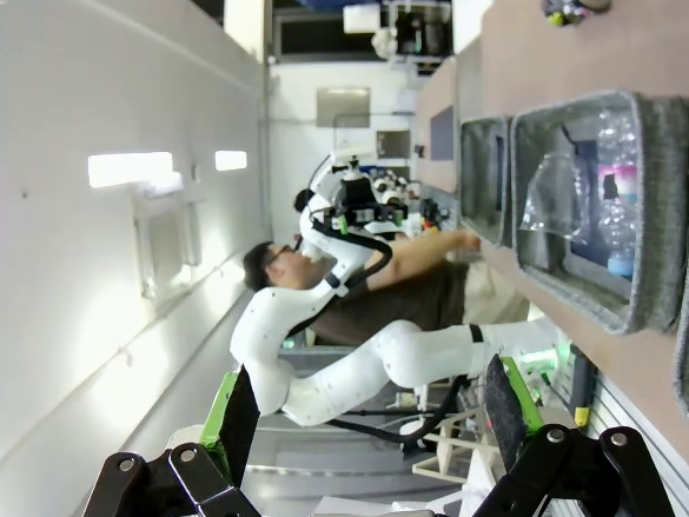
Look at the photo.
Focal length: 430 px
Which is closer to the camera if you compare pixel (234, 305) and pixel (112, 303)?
Pixel (112, 303)
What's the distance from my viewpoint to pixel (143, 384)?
Roughly 8.3 ft
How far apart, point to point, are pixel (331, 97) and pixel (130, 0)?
Roughly 13.6 ft
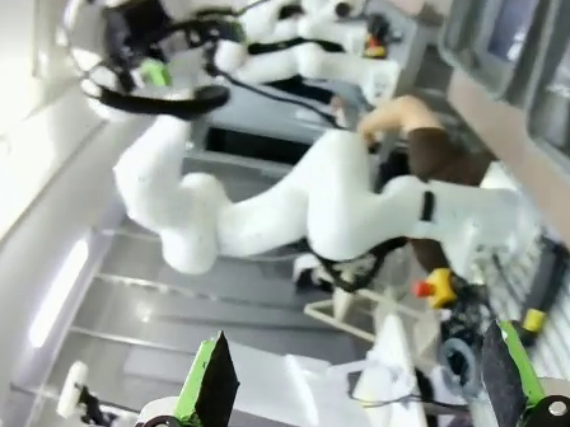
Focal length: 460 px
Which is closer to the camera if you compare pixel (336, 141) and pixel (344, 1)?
Pixel (336, 141)
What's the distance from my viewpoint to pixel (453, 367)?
Roughly 3.1 ft
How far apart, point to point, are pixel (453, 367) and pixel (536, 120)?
Roughly 2.2 ft
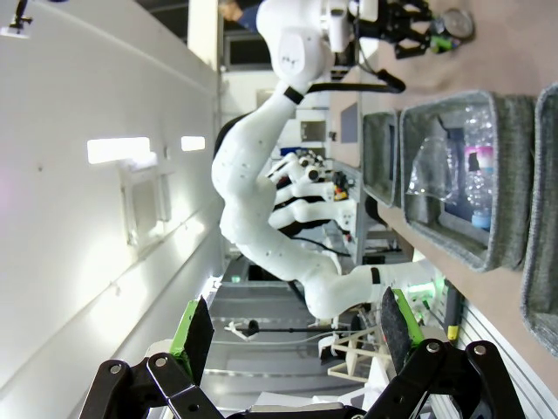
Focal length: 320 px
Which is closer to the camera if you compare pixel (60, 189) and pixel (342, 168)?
Pixel (60, 189)
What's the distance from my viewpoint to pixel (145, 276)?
Roughly 9.6 ft
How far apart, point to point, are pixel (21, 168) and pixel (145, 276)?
Roughly 5.8 ft
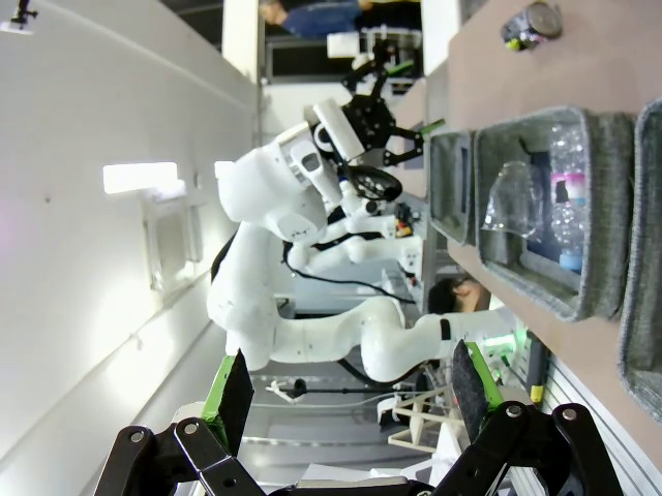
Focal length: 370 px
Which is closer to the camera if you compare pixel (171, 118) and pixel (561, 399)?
Pixel (561, 399)
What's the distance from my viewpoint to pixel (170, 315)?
Roughly 9.5 ft
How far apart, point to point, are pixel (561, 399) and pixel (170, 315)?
Roughly 9.5 ft
